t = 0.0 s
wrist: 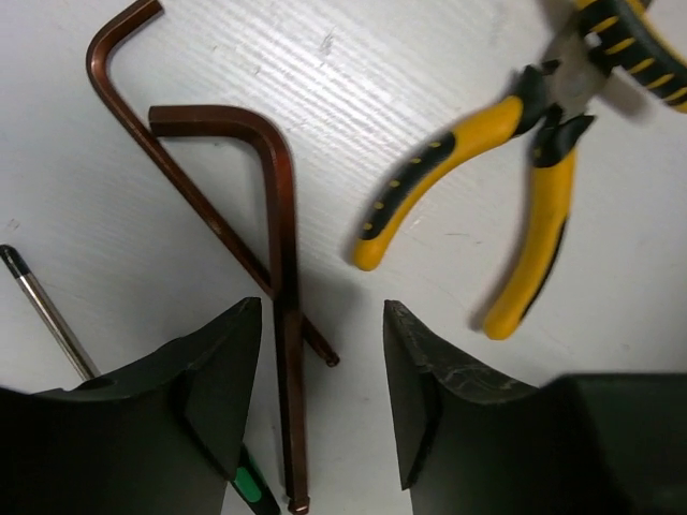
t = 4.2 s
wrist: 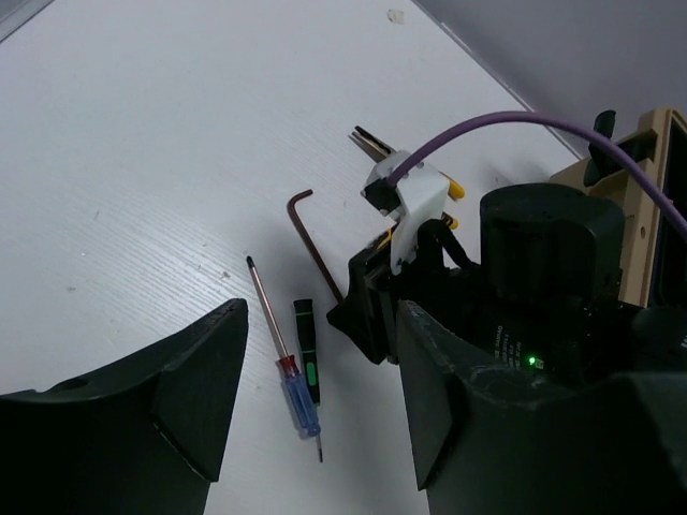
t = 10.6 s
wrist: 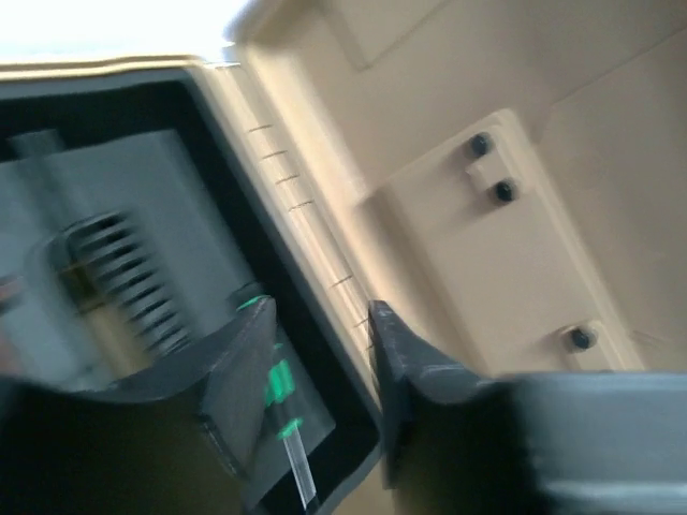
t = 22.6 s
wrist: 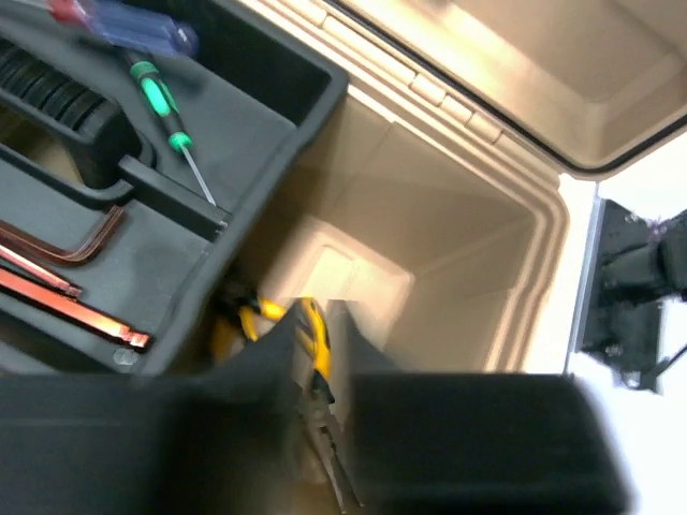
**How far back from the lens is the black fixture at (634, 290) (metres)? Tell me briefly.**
Roughly 0.440 m.

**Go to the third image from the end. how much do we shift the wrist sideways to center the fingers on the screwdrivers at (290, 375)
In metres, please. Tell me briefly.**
Something like 0.035 m left.

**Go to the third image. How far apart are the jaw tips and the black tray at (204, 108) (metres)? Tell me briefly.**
Around 0.181 m, I'd say.

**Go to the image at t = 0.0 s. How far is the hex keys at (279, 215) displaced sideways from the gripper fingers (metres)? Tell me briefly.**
0.014 m left.

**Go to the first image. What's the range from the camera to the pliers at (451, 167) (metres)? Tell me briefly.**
0.154 m.

